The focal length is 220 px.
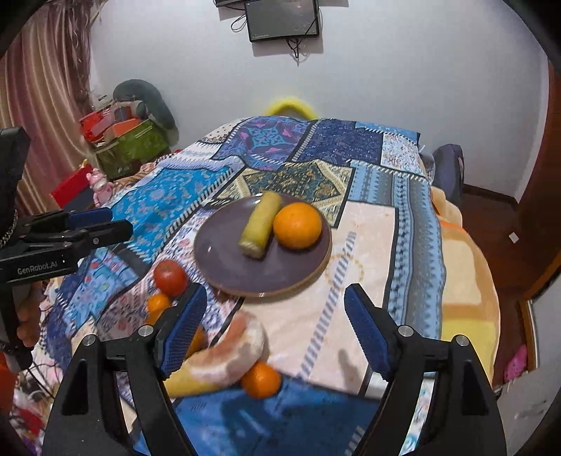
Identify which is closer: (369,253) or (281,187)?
(369,253)

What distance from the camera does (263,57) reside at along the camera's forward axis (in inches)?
38.70

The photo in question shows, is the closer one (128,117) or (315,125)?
(315,125)

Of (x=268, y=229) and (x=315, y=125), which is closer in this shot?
(x=268, y=229)

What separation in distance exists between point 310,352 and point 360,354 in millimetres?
56

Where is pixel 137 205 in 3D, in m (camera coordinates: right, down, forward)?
(-0.283, -0.057, 0.382)

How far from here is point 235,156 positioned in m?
0.470

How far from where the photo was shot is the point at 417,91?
0.879 metres

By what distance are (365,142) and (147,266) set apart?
0.542m

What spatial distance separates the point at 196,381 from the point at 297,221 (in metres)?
0.217

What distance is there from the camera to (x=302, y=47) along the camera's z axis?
0.891 m

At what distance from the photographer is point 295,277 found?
0.827ft

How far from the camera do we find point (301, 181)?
0.414 metres

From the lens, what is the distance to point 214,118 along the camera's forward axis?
4.397ft

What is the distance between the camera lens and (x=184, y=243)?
1.049 feet

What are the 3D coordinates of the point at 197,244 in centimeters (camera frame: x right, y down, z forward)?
(-11.1, 1.8, 30.0)

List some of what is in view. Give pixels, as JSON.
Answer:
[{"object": "dark screen", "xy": [282, 19]}]

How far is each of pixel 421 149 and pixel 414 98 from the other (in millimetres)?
767
